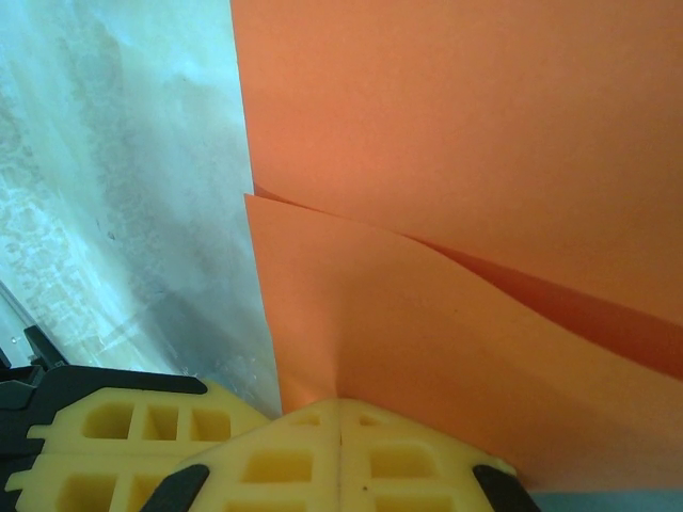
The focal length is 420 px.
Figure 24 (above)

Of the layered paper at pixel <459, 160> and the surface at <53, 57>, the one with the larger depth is the surface at <53, 57>.
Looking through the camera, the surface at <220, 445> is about 6.9 cm away.
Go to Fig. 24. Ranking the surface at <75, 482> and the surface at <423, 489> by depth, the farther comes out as the surface at <75, 482>.
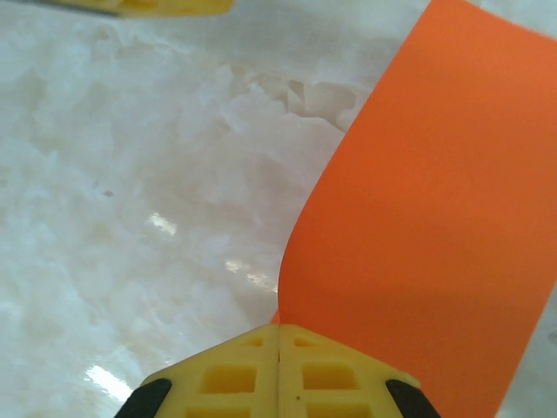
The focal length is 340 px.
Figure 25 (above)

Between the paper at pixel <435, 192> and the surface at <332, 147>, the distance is 5.7 cm.
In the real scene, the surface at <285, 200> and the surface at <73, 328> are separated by 12.2 cm, point to point.
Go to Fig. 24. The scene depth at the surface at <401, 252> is 6.5 cm.
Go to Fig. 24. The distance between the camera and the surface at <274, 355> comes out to 10.4 cm.
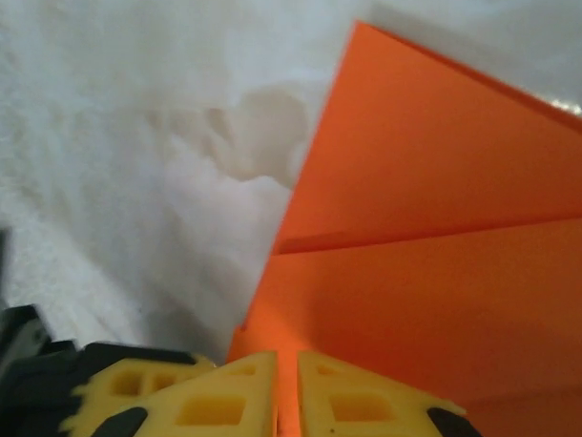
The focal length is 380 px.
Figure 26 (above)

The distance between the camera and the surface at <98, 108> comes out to 16.2 cm.
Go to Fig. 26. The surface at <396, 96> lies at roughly 7.5 cm from the camera.
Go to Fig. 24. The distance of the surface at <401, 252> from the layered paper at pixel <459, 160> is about 1.7 cm.
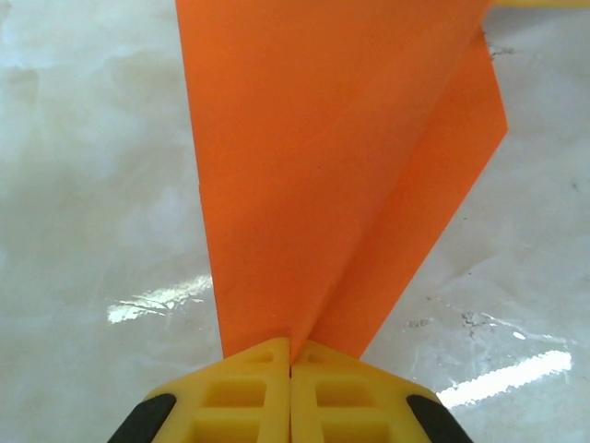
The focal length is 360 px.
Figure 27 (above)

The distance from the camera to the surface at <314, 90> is 11.0 cm.
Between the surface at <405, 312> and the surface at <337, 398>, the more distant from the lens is the surface at <405, 312>.
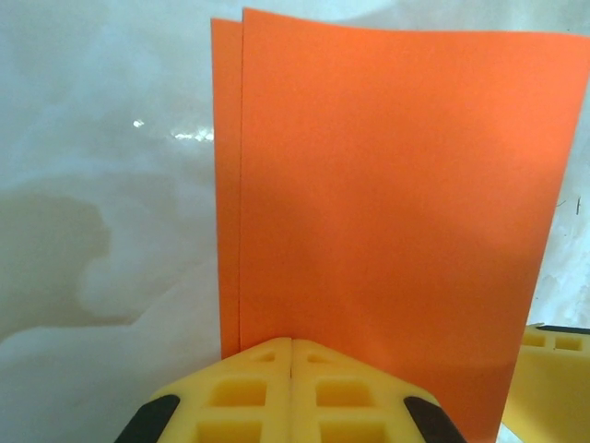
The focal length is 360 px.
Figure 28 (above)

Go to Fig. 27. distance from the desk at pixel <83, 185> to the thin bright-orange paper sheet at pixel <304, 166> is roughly 6.9 cm
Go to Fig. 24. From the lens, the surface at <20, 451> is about 8.4 cm away.
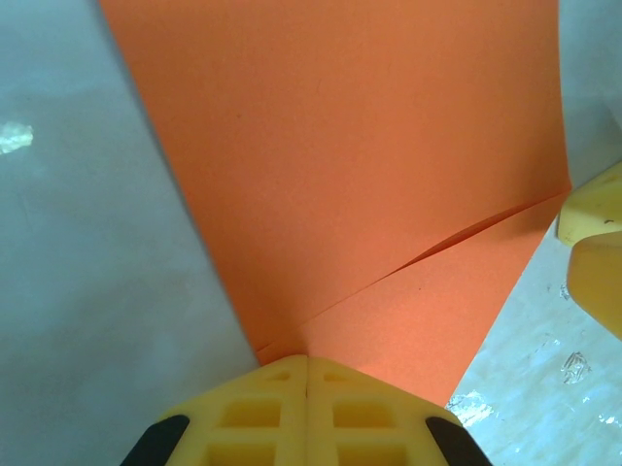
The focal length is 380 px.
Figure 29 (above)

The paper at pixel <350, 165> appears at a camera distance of 8.1 cm.
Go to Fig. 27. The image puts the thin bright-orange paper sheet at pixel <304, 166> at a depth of 10.8 cm.
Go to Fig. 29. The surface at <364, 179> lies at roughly 8.3 cm from the camera.
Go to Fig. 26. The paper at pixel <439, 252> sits 7.6 cm from the camera.
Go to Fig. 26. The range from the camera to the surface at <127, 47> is 13.6 cm.
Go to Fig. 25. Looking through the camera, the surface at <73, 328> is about 16.6 cm away.
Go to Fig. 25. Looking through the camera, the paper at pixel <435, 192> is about 16.7 cm away.
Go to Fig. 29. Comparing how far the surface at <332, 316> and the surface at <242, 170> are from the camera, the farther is the surface at <332, 316>.
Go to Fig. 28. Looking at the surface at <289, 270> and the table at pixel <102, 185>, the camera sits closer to the table at pixel <102, 185>.
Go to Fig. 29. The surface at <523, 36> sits 8.8 cm from the camera.
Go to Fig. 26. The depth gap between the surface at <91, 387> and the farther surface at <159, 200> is 3.2 cm.
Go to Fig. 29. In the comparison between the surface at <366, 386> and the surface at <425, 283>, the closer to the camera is the surface at <366, 386>.
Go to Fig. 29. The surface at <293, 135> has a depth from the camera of 7.4 cm.
